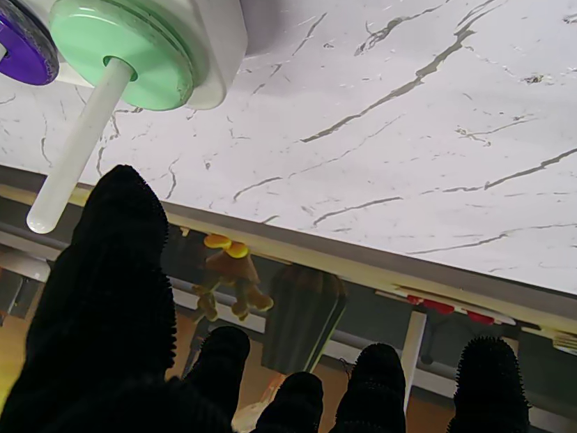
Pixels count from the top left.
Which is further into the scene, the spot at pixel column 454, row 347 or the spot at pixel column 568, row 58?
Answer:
The spot at pixel column 454, row 347
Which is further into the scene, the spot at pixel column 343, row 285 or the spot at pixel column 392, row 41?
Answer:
The spot at pixel column 343, row 285
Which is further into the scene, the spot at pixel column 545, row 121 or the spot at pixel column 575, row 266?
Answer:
The spot at pixel column 575, row 266
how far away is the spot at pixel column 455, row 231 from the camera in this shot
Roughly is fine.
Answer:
Approx. 0.30 m
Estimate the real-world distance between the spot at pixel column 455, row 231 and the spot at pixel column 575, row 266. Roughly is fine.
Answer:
Approx. 0.09 m
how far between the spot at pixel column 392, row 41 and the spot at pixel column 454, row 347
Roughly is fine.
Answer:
Approx. 0.54 m
